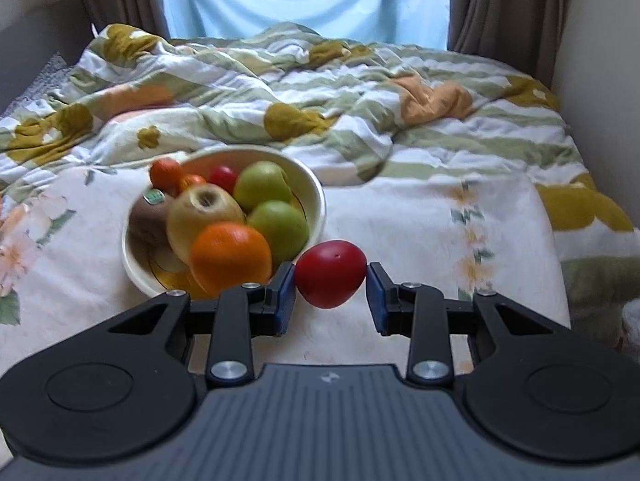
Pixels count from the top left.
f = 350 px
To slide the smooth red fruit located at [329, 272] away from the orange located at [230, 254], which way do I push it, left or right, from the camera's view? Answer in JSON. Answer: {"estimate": "right"}
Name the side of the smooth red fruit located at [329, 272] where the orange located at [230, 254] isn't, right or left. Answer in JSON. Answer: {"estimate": "right"}
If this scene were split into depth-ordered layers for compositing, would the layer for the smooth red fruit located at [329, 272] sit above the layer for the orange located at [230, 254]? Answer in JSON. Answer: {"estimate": "yes"}
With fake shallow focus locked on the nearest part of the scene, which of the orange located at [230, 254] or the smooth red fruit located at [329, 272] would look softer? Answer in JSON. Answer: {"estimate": "the orange"}
